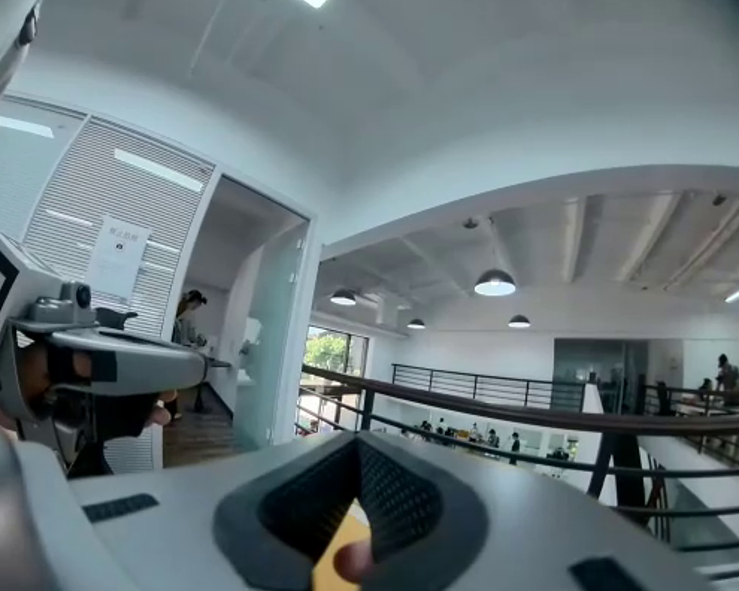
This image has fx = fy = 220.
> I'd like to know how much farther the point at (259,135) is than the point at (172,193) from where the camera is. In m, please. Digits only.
0.47
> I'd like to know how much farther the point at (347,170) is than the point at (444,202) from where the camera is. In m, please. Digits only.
0.90
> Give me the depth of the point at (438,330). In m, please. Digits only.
6.04
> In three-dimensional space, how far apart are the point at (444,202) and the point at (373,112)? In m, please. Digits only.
1.54
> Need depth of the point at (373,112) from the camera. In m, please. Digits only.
1.95
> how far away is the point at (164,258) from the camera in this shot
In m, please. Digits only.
1.02
